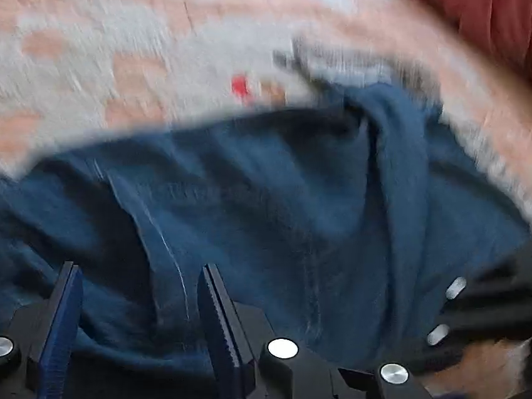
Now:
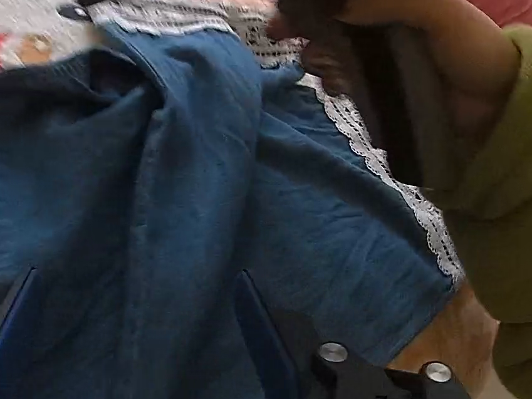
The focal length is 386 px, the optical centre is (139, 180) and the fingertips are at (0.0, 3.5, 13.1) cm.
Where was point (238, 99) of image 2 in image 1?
[413, 130]
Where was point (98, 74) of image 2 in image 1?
[345, 111]
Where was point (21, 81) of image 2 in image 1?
[294, 112]
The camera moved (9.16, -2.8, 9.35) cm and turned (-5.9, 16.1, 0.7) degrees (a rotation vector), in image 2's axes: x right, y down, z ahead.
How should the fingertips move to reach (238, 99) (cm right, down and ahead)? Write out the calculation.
Same point in image 1: (413, 130)
Lens distortion: too large to triangulate
Estimated depth ≈ 21.7 cm
Right of the camera ≈ 5.8 cm
Down from the camera ≈ -4.7 cm
Offset = (right, down, depth) − fingertips = (5.8, -4.7, 21.7) − (0.0, 3.5, 13.1) = (5.8, -8.2, 8.6) cm
Is that point where the fingertips would close? no
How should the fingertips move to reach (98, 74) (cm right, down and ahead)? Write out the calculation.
Same point in image 1: (345, 111)
Lens distortion: too large to triangulate
Estimated depth ≈ 18.9 cm
Right of the camera ≈ -2.1 cm
Down from the camera ≈ -5.4 cm
Offset = (right, down, depth) − fingertips = (-2.1, -5.4, 18.9) − (0.0, 3.5, 13.1) = (-2.1, -8.9, 5.8) cm
Is that point where the fingertips would close? no
